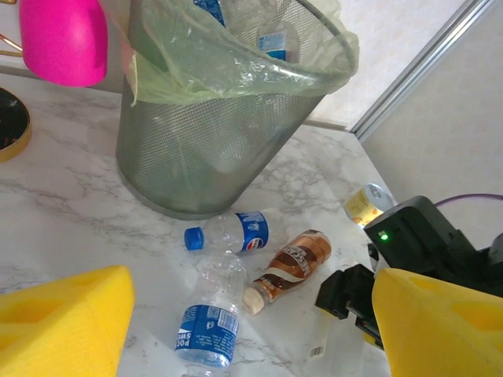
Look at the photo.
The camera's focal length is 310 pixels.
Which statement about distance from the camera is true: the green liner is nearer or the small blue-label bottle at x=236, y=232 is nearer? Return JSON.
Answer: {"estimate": "the green liner is nearer"}
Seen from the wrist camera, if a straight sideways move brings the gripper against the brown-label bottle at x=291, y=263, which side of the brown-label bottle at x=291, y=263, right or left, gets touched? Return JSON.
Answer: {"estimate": "left"}
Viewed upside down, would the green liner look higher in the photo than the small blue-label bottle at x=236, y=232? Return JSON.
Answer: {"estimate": "no"}
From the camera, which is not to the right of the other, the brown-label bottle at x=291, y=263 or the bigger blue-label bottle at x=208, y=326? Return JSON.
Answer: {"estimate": "the bigger blue-label bottle"}
